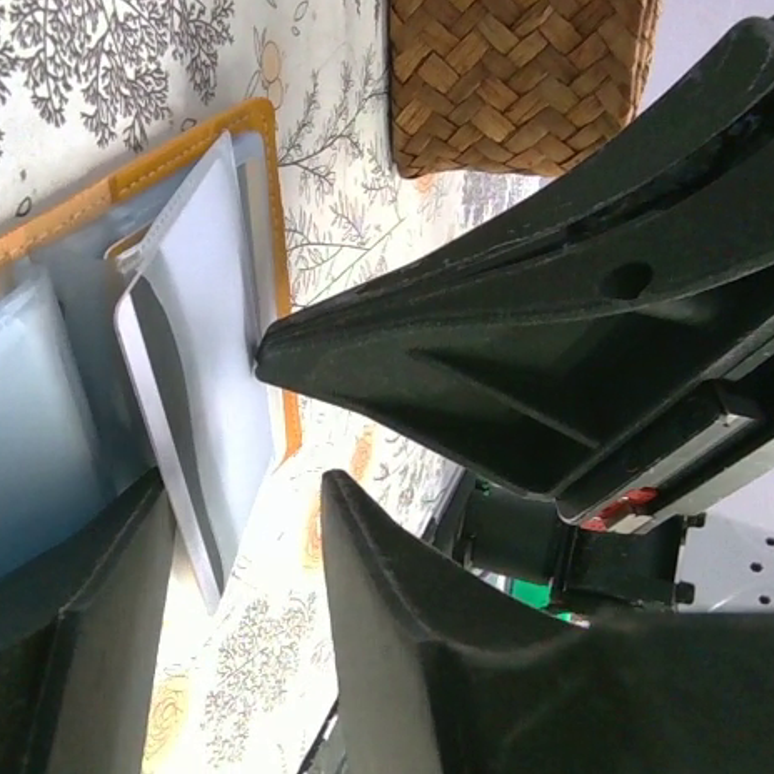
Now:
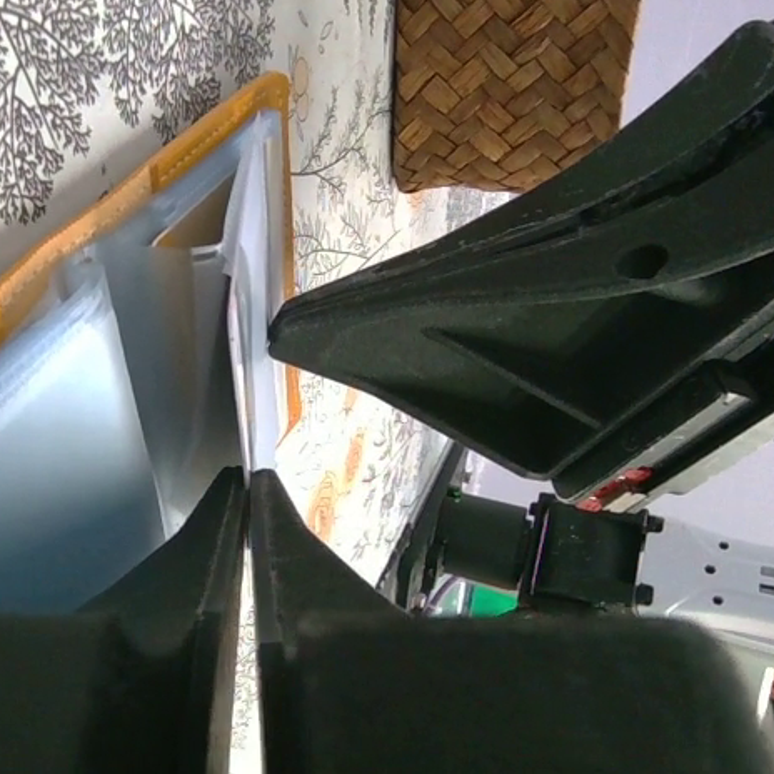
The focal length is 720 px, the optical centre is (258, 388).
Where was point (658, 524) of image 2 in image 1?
[699, 519]
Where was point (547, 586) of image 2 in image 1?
[581, 583]
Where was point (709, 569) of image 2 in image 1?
[756, 567]
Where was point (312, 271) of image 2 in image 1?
[298, 266]
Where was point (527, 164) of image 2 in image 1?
[534, 143]
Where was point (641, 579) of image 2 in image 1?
[681, 577]
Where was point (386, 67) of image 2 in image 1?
[378, 47]
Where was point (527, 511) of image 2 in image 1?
hidden
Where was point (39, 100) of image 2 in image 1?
out of view
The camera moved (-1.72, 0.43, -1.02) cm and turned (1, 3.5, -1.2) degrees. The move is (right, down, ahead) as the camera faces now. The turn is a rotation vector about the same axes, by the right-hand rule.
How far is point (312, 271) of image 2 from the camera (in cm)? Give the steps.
In image 1: (298, 266)
Lens distortion: small
With the camera's turn undone = (298, 266) rotated by (-1, -3.5, 1.2) degrees = (256, 279)
Disparity in x = 256 − 312 = -56 px
Pixels from centre = 256 − 258 = -2 px
Depth = (focal length × move right − pixels from centre × move ahead) / disparity = (720 × (-1.72) − (-2) × (-1.02)) / (-56) = (-1238.4 − 2.04) / (-56) = -1240.44 / (-56) = 22.2 cm
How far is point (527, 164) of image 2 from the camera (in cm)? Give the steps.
In image 1: (534, 143)
Lens distortion: small
With the camera's turn undone = (534, 143) rotated by (-1, -3.5, 1.2) degrees = (488, 167)
Disparity in x = 488 − 527 = -39 px
Pixels from centre = 488 − 258 = 230 px
Depth = (focal length × move right − pixels from centre × move ahead) / disparity = (720 × (-1.72) − 230 × (-1.02)) / (-39) = (-1238.4 − (-234.6)) / (-39) = -1003.8 / (-39) = 25.7 cm
